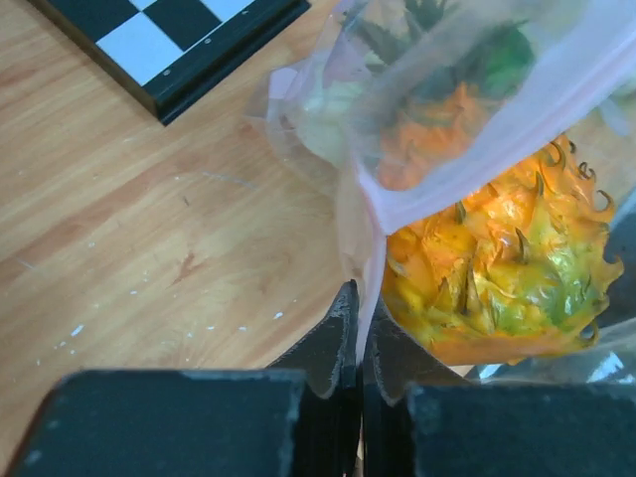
From where the camera sits, does the spot at pixel column 54, row 384 lie nearer than the spot at pixel column 391, row 322? (Y/N)
N
dist the spot at pixel column 115, row 79 to the spot at pixel column 52, row 66? A rough figure will do.
about 0.04 m
Any idea how far the spot at pixel column 228, row 80 is from the spot at pixel column 213, row 122? A rough figure will do.
about 0.04 m
Where along the depth axis is the spot at pixel column 52, row 66, counting from the camera? A rough figure will do.
about 0.30 m
Kindly provide the distance between the spot at pixel column 54, row 384 and the spot at pixel column 391, row 322. A rough figure will do.
about 0.26 m
